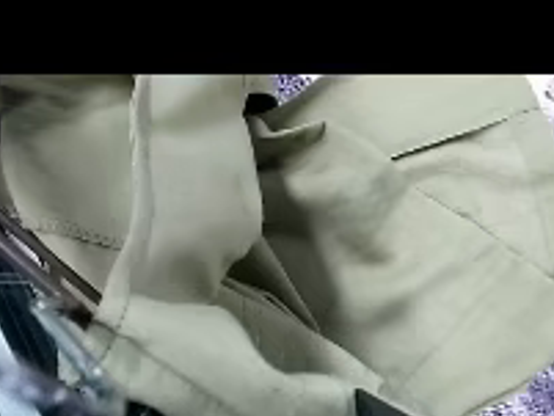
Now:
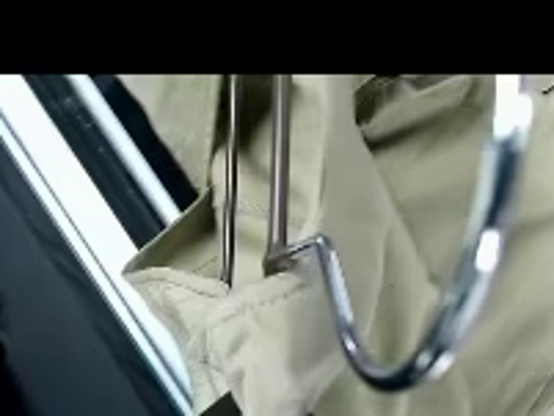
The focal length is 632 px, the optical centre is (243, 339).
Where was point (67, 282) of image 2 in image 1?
out of view
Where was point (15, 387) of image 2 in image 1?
out of view
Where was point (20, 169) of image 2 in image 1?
out of view
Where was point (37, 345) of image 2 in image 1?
out of view
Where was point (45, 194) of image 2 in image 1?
out of view
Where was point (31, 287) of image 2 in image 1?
out of view
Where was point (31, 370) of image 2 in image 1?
out of view
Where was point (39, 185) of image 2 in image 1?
out of view
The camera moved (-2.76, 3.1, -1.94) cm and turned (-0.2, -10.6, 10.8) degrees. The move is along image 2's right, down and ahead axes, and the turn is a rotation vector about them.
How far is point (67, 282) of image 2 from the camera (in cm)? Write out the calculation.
Match in image 1: out of view, so can't triangulate
Depth by eye ≈ 47.9 cm
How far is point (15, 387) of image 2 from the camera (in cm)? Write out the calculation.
Match in image 1: out of view, so can't triangulate
Depth by eye ≈ 50.0 cm
